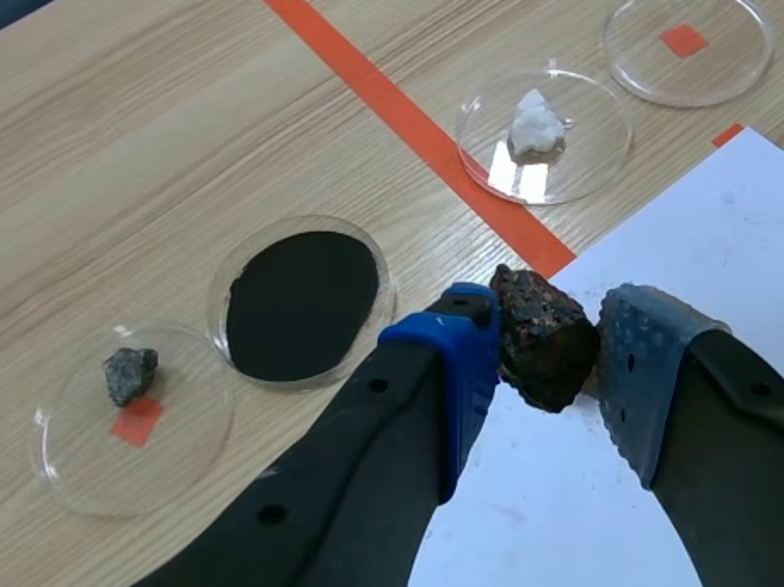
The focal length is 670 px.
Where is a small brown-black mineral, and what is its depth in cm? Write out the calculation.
Pixel: (130, 368)
Edges: (130, 349), (130, 402)
Size in pixels = 402 - 349 = 53 px
Real size ≈ 2.4 cm
Distance from the camera = focal length · real size / size in pixels = 670 · 2.4 / 53 = 30.3 cm
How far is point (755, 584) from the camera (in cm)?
9.7
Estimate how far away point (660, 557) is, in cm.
25.6
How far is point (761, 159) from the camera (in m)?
0.334
